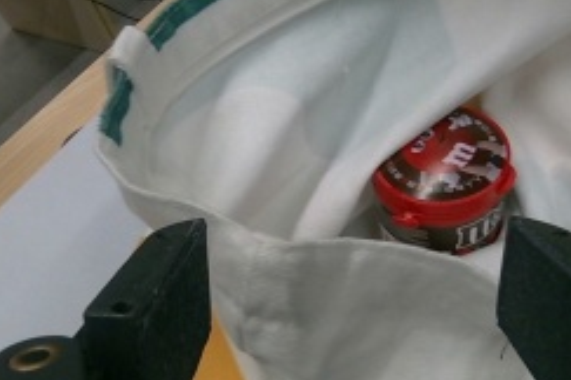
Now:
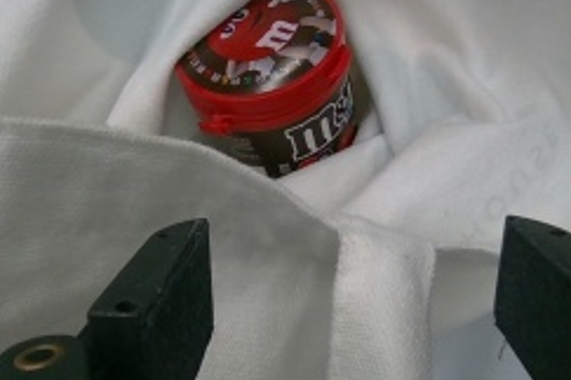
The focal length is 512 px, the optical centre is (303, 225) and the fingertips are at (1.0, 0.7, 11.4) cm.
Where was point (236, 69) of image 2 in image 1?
[427, 179]
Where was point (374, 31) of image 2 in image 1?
[522, 148]
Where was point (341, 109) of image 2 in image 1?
[497, 212]
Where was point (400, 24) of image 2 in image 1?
[540, 141]
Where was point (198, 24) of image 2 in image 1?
[396, 140]
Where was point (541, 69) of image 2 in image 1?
out of view
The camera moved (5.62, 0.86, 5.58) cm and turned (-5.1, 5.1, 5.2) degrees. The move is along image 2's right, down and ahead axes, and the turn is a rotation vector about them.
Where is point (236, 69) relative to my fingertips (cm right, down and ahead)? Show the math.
Same point in image 1: (427, 179)
Lens distortion: small
Without the rotation = (427, 179) rotated by (5.1, -5.1, -5.2) degrees = (374, 125)
Parallax in x = 374 - 236 = 138 px
Pixels from centre = 374 - 303 = 71 px
Depth = (focal length * move right - pixels from centre * move ahead) / parallax = (512 * 5.62 - 71 * 5.58) / 138 = (2877.44 - 396.18) / 138 = 2481.26 / 138 = 18.0 cm
Right of the camera = (x - centre x) * depth / focal length = (236 - 303) * 18.0 / 512 = -2.4 cm
Down from the camera = (y - centre y) * depth / focal length = (69 - 225) * 18.0 / 512 = -5.5 cm
From the fingertips = (right, down, depth) - fingertips = (-2.4, -5.5, 18.0) - (1.0, 0.7, 11.4) = (-3.4, -6.2, 6.6) cm
Between the fingers? no
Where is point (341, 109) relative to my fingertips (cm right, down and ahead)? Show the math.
Same point in image 1: (497, 212)
Lens distortion: small
Without the rotation = (497, 212) rotated by (5.1, -5.1, -5.2) degrees = (444, 152)
Parallax in x = 444 - 341 = 103 px
Pixels from centre = 444 - 303 = 141 px
Depth = (focal length * move right - pixels from centre * move ahead) / parallax = (512 * 5.62 - 141 * 5.58) / 103 = (2877.44 - 786.78) / 103 = 2090.66 / 103 = 20.3 cm
Right of the camera = (x - centre x) * depth / focal length = (341 - 303) * 20.3 / 512 = 1.5 cm
Down from the camera = (y - centre y) * depth / focal length = (109 - 225) * 20.3 / 512 = -4.6 cm
From the fingertips = (right, down, depth) - fingertips = (1.5, -4.6, 20.3) - (1.0, 0.7, 11.4) = (0.5, -5.3, 8.9) cm
Between the fingers? no
